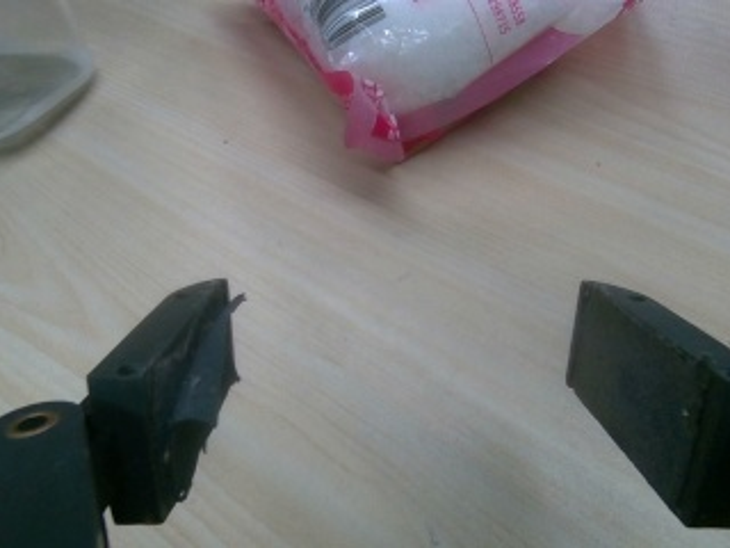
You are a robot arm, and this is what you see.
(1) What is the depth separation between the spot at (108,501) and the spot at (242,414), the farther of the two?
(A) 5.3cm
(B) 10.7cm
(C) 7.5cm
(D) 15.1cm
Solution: C
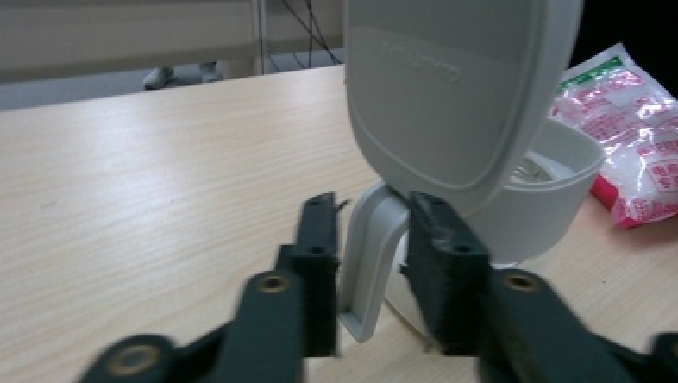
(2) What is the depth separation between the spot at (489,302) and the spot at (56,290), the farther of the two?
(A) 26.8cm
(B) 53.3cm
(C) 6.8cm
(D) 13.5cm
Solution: D
